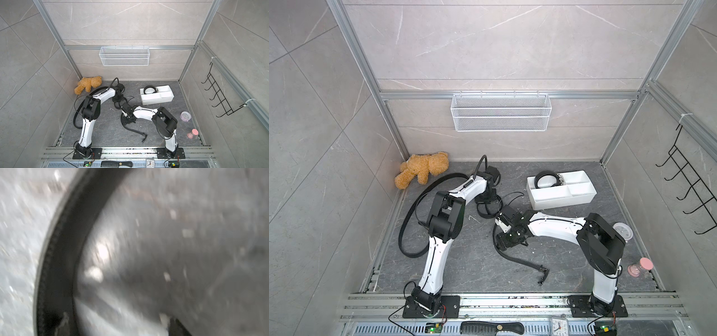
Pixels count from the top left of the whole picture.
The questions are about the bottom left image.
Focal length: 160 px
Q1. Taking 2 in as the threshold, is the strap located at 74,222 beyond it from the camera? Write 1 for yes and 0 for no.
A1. 1

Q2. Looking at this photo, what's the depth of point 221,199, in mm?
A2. Around 76 mm

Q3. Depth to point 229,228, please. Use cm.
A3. Around 7.9 cm

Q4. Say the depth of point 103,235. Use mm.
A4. Around 93 mm

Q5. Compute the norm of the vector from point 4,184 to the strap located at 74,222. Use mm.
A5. Around 58 mm

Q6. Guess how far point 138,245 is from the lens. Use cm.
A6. Around 9.0 cm

